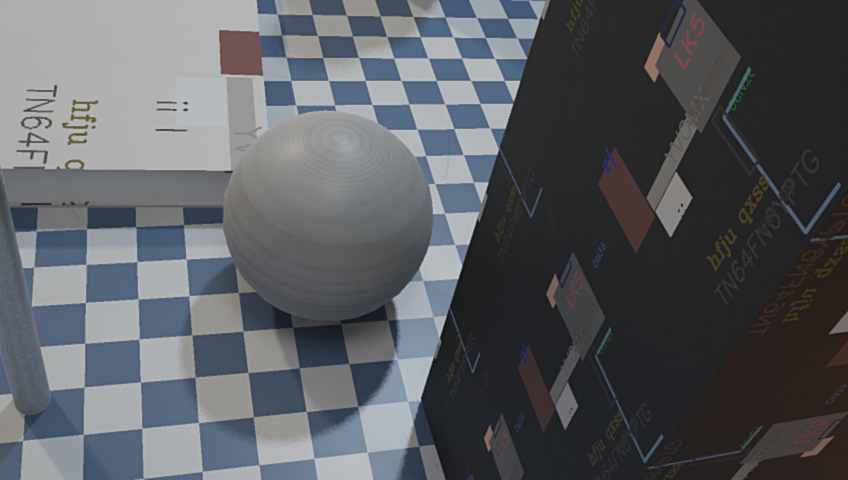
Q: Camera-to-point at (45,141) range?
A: 26.7 cm
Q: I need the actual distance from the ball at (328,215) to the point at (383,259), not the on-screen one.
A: 1.8 cm
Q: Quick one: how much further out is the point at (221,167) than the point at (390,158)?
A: 4.1 cm
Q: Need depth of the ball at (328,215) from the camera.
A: 22.0 cm
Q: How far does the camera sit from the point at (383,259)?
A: 22.8 cm
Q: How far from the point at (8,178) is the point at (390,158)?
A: 11.5 cm
